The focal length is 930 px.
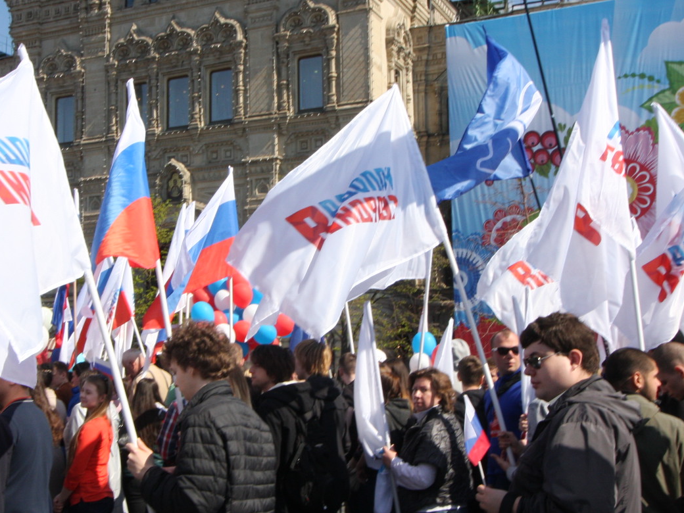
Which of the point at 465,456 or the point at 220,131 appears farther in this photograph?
the point at 220,131

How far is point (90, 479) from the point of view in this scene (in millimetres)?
5975

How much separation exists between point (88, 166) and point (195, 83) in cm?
483

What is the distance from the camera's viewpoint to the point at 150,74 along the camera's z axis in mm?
30504

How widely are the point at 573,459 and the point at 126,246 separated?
430 centimetres

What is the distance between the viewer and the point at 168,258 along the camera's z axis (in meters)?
12.5

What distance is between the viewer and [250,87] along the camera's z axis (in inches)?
1157

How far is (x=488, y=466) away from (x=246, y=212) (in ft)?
72.0

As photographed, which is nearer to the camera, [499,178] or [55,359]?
[499,178]

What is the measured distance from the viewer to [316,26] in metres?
28.5

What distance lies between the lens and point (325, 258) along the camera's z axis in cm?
625

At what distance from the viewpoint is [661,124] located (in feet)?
27.9

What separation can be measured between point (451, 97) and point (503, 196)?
3.41 metres

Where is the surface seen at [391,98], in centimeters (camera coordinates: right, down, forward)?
(35, -113, 674)

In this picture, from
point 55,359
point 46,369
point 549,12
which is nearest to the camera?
point 46,369

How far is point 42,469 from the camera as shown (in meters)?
4.84

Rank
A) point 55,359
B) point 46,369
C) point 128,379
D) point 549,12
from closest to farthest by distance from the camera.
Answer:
1. point 128,379
2. point 46,369
3. point 55,359
4. point 549,12

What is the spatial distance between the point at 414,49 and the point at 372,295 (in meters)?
9.62

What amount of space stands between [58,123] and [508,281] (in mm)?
27227

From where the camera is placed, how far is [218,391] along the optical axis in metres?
4.02

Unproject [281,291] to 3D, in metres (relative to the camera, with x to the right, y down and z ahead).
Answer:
(-0.42, 0.24, 6.37)

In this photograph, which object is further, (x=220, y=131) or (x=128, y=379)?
(x=220, y=131)

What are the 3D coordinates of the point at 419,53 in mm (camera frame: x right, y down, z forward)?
(2519, -6672, 30870)
